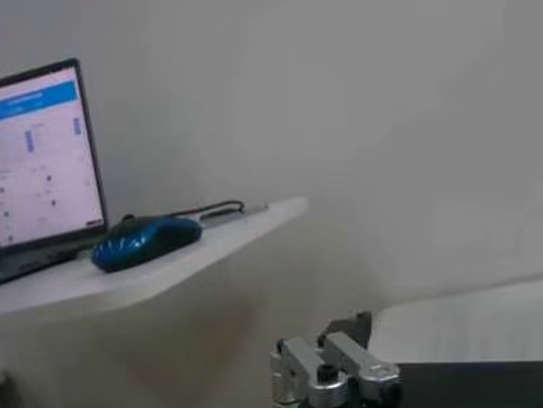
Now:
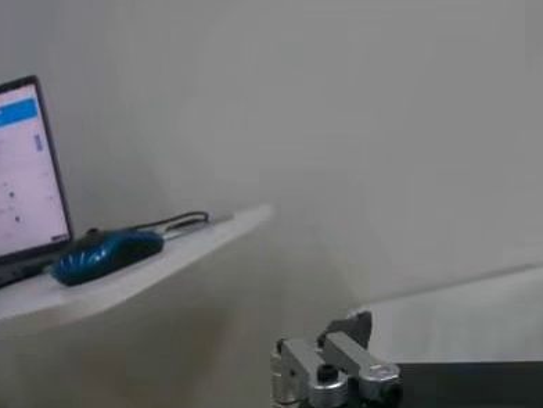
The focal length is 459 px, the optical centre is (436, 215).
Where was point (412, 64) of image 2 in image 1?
[455, 56]
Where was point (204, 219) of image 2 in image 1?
[239, 209]
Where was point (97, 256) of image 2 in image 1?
[137, 242]
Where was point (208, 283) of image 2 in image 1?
[237, 275]
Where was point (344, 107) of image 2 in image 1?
[383, 99]
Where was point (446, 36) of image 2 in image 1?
[492, 28]
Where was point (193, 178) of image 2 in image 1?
[226, 167]
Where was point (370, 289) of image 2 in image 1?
[403, 288]
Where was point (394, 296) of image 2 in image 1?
[425, 295]
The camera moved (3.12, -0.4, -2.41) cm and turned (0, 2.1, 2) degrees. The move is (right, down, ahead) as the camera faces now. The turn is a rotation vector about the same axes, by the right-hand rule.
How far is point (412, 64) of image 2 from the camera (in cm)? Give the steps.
Match in image 1: (455, 56)
Lens distortion: small
Without the rotation = (455, 56) rotated by (0, -2.1, -2) degrees = (433, 56)
Parallax in x = 433 − 412 = 21 px
Pixels from centre = 433 − 436 = -3 px
Depth = (focal length × move right − pixels from centre × move ahead) ÷ parallax = (459 × 3.12 − (-3) × (-2.41)) ÷ 21 = (1432.08 − 7.23) ÷ 21 = 1424.85 ÷ 21 = 67.8 cm
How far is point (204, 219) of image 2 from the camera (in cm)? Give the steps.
Match in image 1: (239, 209)
Lens distortion: small
Without the rotation = (239, 209) rotated by (0, -2.1, -2) degrees = (219, 216)
Parallax in x = 219 − 204 = 15 px
Pixels from centre = 219 − 436 = -217 px
Depth = (focal length × move right − pixels from centre × move ahead) ÷ parallax = (459 × 3.12 − (-217) × (-2.41)) ÷ 15 = (1432.08 − 522.97) ÷ 15 = 909.11 ÷ 15 = 60.6 cm
